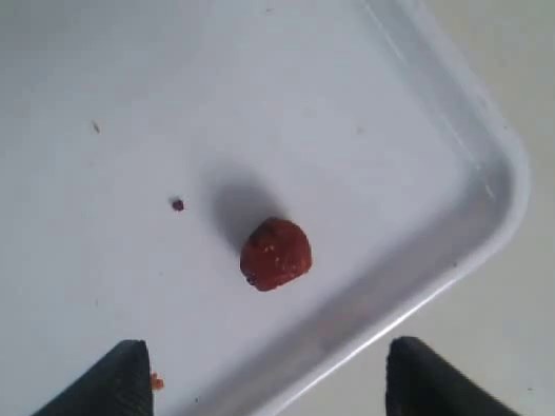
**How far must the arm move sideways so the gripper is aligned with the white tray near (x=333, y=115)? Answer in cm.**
Right 2.4 centimetres.

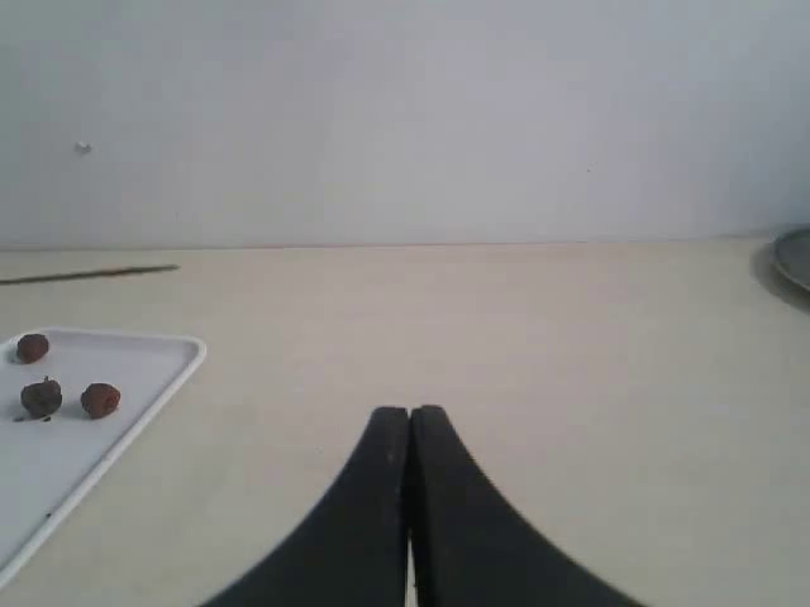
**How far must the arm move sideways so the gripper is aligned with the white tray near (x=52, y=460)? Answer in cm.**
Left 23.2 centimetres.

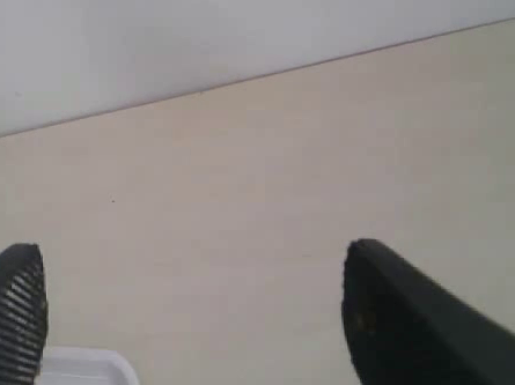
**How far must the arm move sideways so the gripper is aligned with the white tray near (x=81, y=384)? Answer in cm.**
Left 6.6 centimetres.

